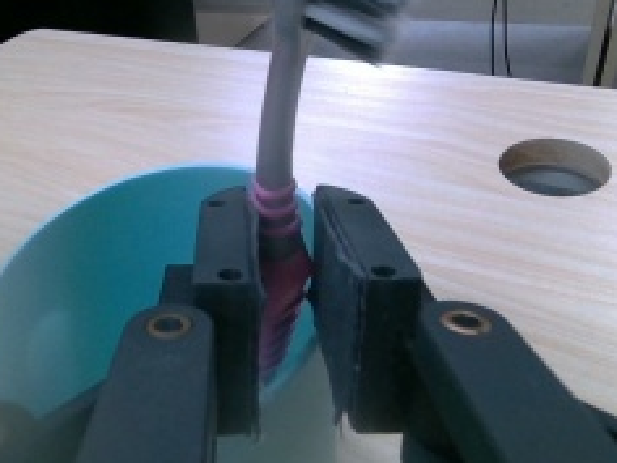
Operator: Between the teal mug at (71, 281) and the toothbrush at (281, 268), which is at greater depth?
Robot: the teal mug
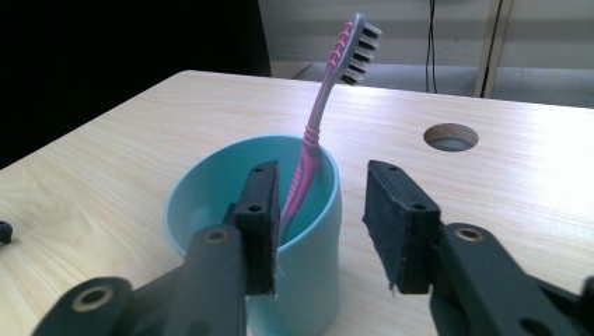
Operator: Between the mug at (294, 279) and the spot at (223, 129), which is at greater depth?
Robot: the spot at (223, 129)
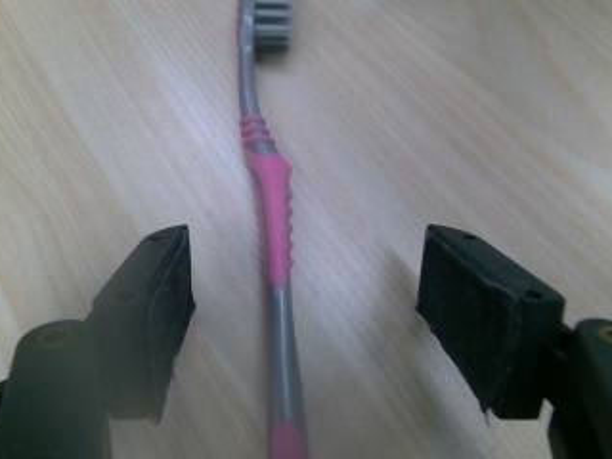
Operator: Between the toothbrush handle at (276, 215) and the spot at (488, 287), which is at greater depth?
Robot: the toothbrush handle at (276, 215)
